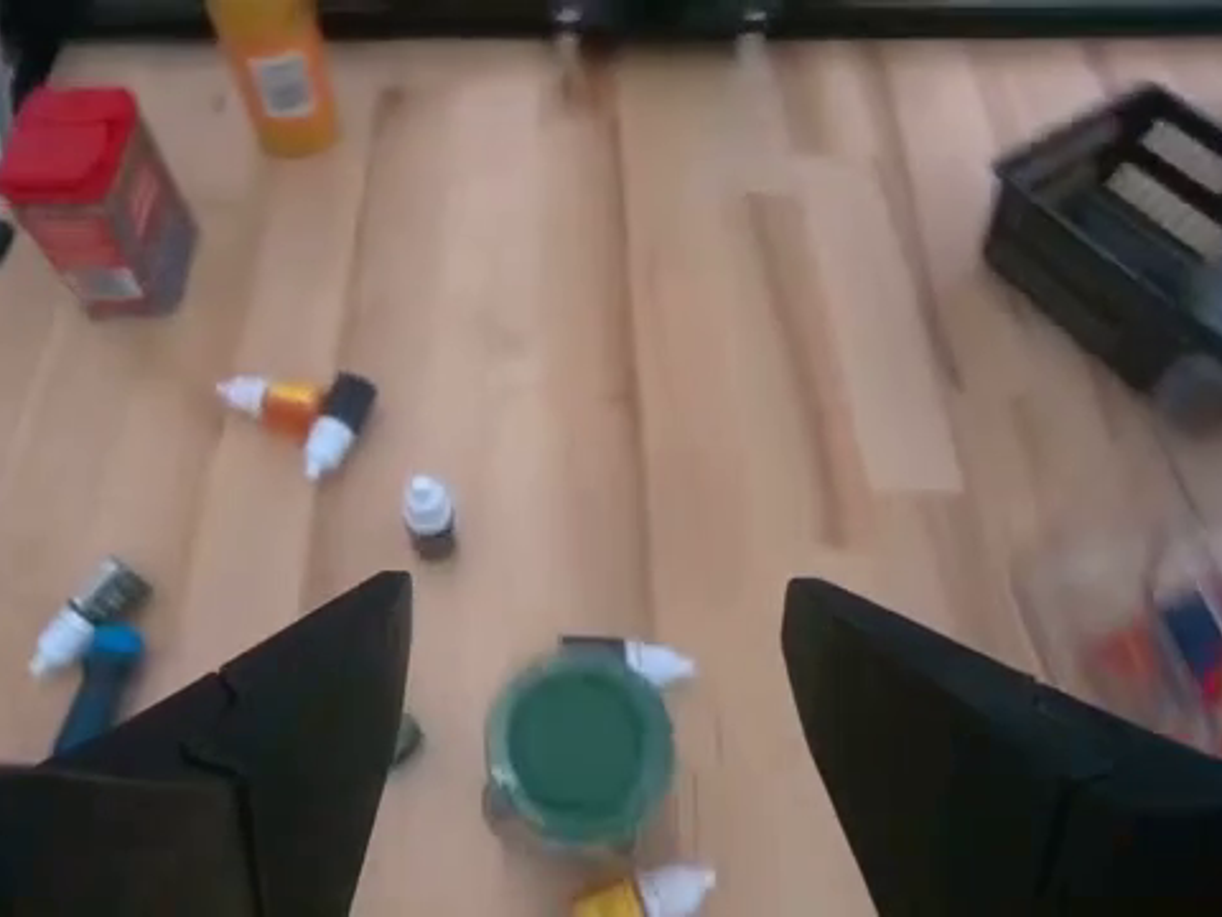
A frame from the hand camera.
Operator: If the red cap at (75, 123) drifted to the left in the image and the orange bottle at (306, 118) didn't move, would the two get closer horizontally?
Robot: no
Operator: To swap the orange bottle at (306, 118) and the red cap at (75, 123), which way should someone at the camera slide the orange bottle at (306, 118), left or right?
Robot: left
